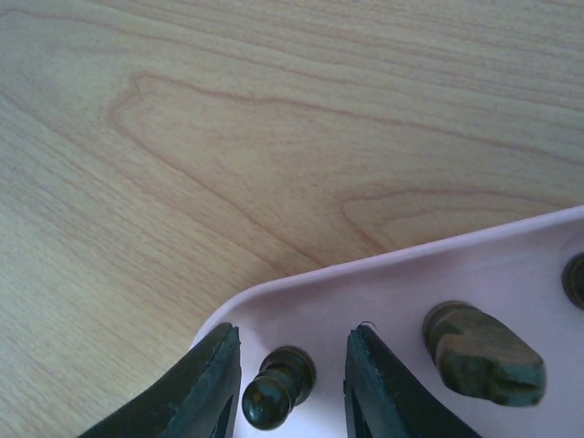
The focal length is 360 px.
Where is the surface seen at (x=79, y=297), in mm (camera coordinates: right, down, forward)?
(-75, 28, 125)

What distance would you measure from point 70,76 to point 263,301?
4.59 inches

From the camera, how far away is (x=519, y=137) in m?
0.097

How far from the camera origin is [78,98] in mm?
135

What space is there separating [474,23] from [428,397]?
10.2 centimetres

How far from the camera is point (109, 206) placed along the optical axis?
0.415 ft

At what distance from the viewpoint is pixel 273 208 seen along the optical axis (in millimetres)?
112

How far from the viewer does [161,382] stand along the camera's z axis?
6.3cm

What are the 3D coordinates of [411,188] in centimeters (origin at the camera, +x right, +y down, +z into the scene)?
(3.4, -0.9, 10.2)

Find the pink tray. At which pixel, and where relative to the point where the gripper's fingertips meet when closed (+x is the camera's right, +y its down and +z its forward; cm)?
(383, 284), offset (2.4, -1.6, 0.2)

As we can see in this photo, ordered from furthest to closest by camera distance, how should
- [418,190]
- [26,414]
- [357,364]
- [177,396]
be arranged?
1. [26,414]
2. [418,190]
3. [357,364]
4. [177,396]

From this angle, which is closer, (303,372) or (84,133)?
(303,372)

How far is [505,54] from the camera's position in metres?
0.100

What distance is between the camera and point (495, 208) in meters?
0.097

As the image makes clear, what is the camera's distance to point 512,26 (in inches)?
3.95

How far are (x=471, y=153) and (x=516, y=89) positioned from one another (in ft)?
0.070

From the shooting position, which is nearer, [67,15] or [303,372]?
[303,372]
